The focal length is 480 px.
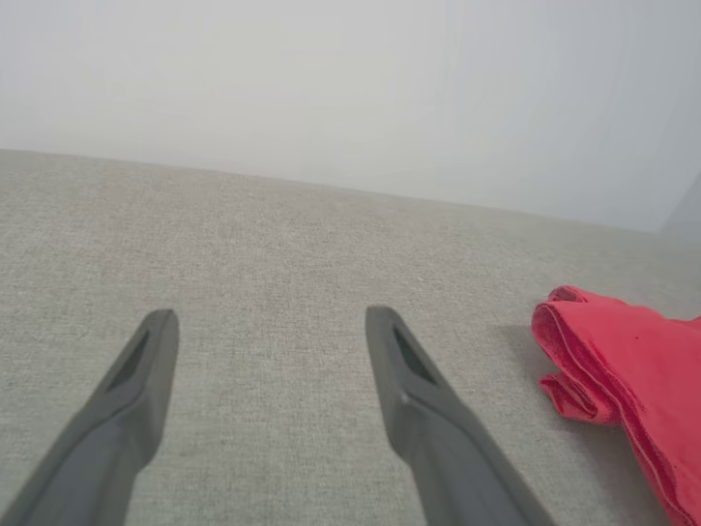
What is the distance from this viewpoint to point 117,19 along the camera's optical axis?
484mm

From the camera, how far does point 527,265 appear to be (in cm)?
37.2

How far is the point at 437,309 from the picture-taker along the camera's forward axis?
308mm

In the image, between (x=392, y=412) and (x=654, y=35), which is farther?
(x=654, y=35)

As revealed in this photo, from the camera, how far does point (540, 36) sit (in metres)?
0.602

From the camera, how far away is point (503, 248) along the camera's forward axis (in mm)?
385

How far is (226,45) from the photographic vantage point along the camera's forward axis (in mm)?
527

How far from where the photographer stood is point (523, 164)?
2.323 feet

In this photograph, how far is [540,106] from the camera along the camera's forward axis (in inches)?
25.95

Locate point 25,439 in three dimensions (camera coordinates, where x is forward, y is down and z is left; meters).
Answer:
(0.181, 0.075, 0.135)

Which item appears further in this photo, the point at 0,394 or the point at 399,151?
the point at 399,151

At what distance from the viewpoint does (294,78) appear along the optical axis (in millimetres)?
565

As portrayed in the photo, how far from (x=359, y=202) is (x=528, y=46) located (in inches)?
14.26

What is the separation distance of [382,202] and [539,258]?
13.0cm

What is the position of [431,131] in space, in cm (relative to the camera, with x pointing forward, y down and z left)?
(64.5, -17.7, -10.7)

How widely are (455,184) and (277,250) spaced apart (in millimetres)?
440

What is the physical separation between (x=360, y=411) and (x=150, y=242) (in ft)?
0.585

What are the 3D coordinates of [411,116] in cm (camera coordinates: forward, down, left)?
(62.7, -19.2, -7.9)

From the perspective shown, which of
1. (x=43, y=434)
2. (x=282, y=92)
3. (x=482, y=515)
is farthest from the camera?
(x=282, y=92)

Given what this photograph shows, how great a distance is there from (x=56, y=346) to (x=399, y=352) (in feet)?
0.670

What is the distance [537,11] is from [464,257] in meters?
0.395

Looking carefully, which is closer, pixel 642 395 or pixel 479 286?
pixel 642 395

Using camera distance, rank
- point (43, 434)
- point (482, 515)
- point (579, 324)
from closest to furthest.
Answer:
1. point (482, 515)
2. point (43, 434)
3. point (579, 324)
